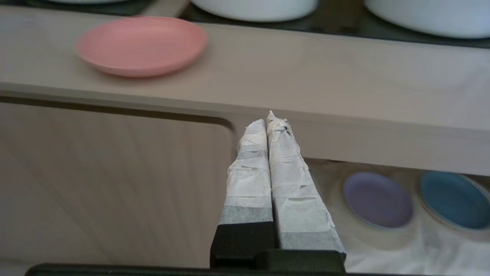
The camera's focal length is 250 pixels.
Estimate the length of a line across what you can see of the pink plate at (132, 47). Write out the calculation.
Actual size: about 19.6 cm
Edge pixels: (77, 47), (205, 47)
Size in the image = 205 - 77 = 128 px
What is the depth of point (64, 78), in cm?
35.9
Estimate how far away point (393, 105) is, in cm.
35.5
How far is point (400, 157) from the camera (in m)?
0.391
